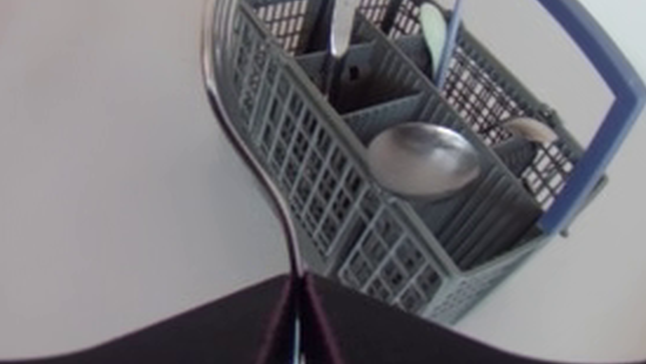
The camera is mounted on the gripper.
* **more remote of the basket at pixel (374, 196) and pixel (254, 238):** pixel (254, 238)
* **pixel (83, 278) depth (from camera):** 12 in
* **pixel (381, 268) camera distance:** 11 in
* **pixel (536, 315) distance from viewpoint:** 15 in
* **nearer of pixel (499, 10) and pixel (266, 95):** pixel (266, 95)
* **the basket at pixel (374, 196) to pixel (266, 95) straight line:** 4 in
